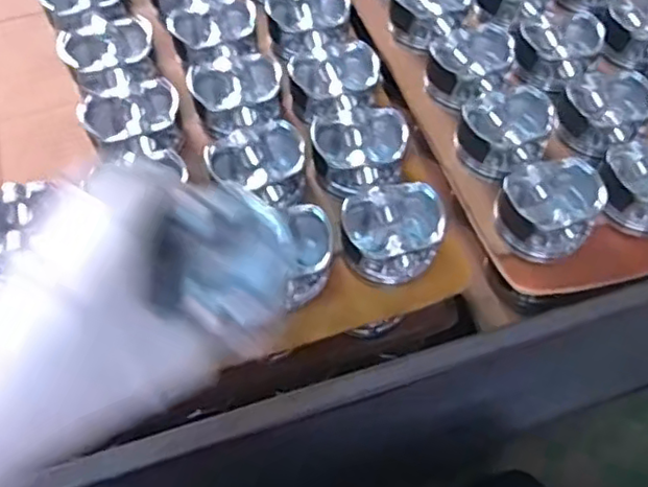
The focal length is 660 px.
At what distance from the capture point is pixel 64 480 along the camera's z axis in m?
0.454

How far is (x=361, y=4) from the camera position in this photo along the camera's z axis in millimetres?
715

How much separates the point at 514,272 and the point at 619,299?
3.31 inches

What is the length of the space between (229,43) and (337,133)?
0.150 meters

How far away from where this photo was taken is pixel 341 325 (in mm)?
540

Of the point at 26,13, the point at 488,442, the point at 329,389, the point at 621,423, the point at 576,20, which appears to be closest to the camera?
the point at 329,389

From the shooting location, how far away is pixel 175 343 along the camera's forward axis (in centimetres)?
28.9

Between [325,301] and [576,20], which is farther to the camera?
[576,20]

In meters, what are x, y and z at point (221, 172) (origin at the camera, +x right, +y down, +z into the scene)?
(-0.087, -0.060, 0.575)

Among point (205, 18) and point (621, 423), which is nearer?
point (205, 18)

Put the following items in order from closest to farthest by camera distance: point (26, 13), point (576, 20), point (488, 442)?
point (576, 20) → point (26, 13) → point (488, 442)

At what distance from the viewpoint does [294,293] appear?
527 mm

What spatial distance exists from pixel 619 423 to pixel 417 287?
0.751 metres

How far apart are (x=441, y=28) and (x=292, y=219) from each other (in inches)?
10.80

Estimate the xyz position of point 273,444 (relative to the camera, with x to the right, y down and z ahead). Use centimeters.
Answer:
(-7.5, 30.3, 100.7)

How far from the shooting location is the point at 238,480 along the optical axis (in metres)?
1.019

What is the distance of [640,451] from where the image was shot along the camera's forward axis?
1088 mm

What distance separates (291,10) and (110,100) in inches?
7.97

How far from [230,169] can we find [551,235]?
0.275 m

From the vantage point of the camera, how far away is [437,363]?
0.507 metres

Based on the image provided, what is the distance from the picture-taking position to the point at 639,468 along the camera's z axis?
42.36 inches

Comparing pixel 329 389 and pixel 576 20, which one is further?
pixel 576 20

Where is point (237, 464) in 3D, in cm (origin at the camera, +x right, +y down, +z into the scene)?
(-13.1, 33.6, 101.9)
